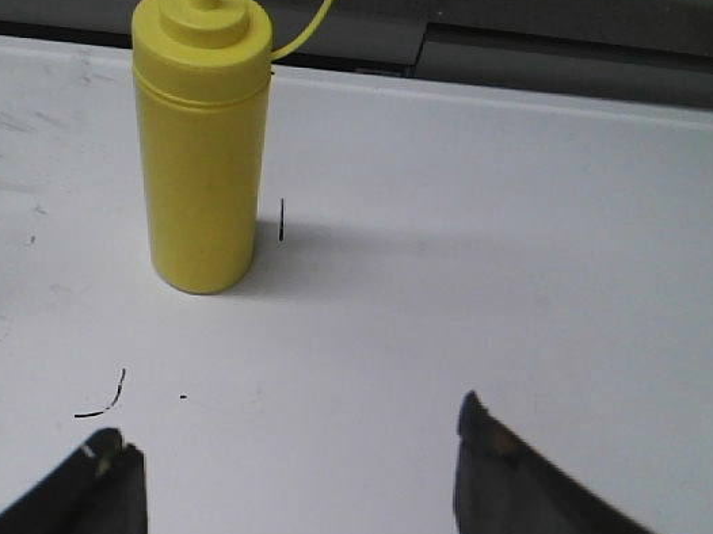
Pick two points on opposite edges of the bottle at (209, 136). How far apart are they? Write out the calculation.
Physical size: about 5.7 cm
Edges: (140, 136), (263, 136)
Apparent size = 263 - 140 = 123 px
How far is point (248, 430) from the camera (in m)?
0.356
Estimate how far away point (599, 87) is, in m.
0.559
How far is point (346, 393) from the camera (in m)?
0.375
